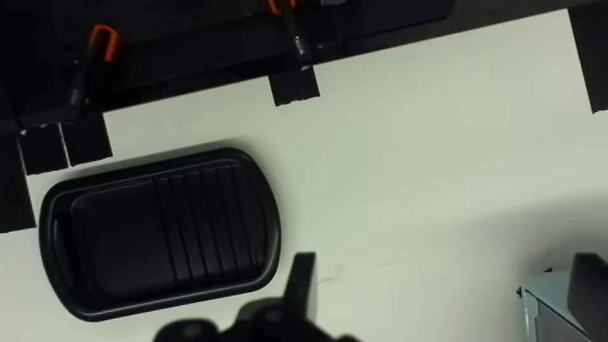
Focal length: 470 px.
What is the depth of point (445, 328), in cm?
51.9
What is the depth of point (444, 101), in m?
0.500
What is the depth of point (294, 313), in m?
0.118
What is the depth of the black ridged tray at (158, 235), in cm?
50.3
